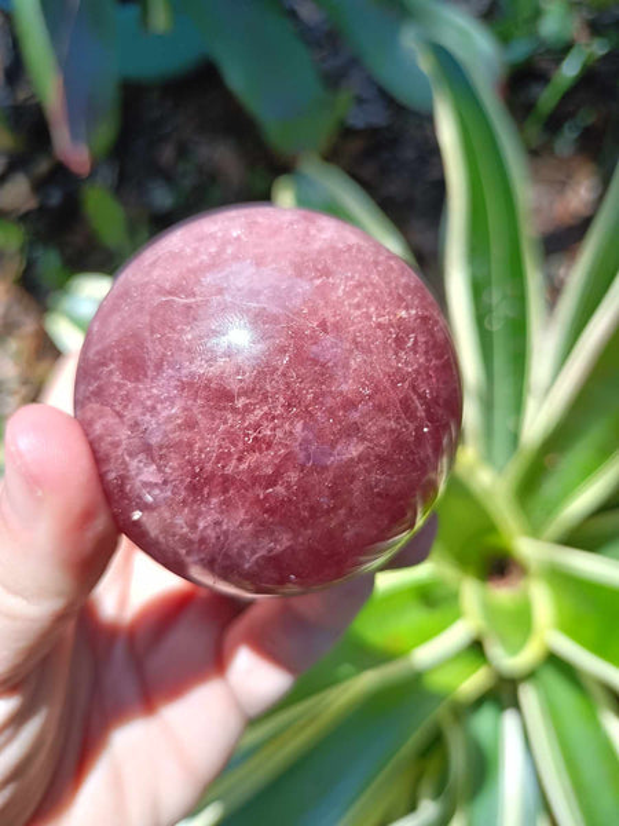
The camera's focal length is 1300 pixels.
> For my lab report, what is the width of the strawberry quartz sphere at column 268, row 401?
6.6cm
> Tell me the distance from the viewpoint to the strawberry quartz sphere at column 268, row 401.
21.6cm, roughly.
